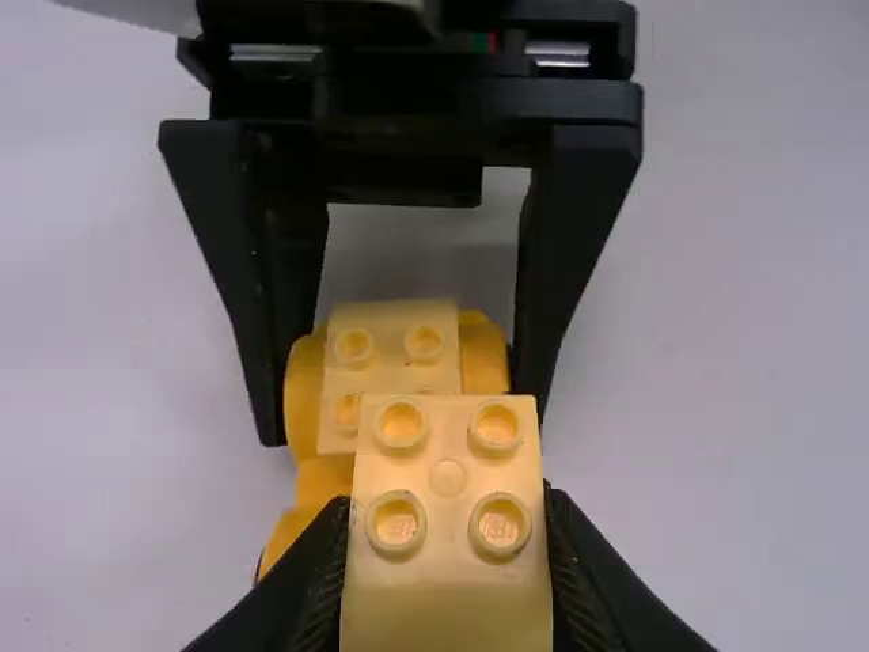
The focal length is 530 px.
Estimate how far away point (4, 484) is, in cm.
15.2
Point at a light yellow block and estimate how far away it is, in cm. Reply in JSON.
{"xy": [448, 569], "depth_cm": 8.1}
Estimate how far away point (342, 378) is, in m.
0.12
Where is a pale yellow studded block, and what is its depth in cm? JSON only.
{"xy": [390, 345], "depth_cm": 12.1}
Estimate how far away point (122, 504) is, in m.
0.15
